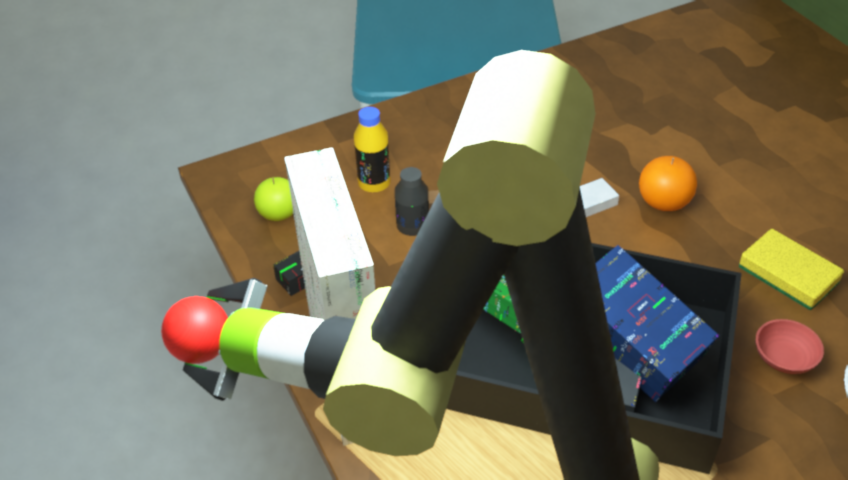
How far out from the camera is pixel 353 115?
162.3 centimetres

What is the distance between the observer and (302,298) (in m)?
1.34

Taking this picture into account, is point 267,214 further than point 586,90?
Yes

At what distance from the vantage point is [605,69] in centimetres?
170.0

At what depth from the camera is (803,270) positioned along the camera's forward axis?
1.32 m

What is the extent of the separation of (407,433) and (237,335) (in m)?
0.19

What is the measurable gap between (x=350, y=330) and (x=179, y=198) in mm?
1744

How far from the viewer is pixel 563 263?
27.48 inches

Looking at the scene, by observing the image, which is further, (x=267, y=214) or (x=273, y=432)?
(x=273, y=432)

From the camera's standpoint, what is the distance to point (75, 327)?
2.14m

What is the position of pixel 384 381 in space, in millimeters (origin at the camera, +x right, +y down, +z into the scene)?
(-29, 103, 711)

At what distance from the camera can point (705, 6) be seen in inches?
72.25

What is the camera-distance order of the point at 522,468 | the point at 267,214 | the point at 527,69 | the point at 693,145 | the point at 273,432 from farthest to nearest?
the point at 273,432 → the point at 693,145 → the point at 267,214 → the point at 522,468 → the point at 527,69

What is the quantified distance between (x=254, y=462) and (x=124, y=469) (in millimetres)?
250

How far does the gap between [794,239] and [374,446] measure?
0.87 m

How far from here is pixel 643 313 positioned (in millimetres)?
1174

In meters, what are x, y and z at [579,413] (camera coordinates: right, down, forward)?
(0.128, 0.143, 0.806)
